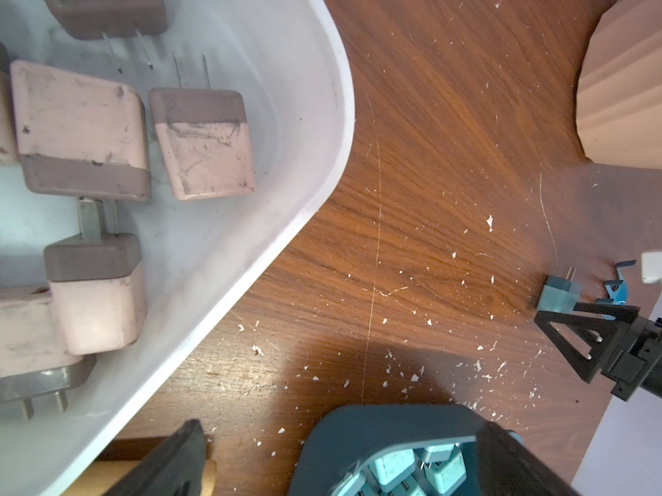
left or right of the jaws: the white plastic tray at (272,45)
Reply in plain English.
The white plastic tray at (272,45) is positioned to the gripper's left.
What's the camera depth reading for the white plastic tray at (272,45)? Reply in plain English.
The estimated depth of the white plastic tray at (272,45) from the camera is 14.4cm.
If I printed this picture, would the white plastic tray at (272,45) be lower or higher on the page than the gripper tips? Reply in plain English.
The white plastic tray at (272,45) is higher in the picture.
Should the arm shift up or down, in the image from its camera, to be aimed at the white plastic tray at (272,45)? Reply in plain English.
Seen from the hand camera, aiming at the white plastic tray at (272,45) calls for a shift up.
